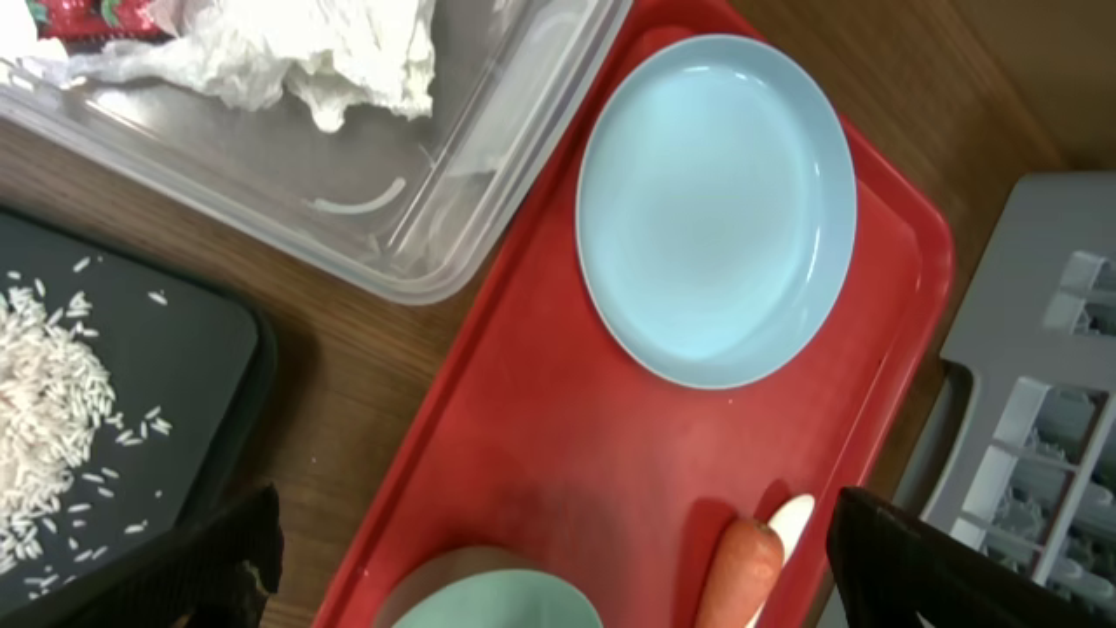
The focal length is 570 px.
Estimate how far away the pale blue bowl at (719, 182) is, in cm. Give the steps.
Physical size: about 18.8 cm
Opposite edges: (715, 35), (715, 388)
Size in pixels = 388 - 35 = 353 px
Distance from the camera = focal length * physical size / size in pixels = 570 * 18.8 / 353 = 30.4 cm
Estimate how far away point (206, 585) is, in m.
0.076
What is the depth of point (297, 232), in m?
0.234
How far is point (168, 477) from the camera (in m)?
0.229
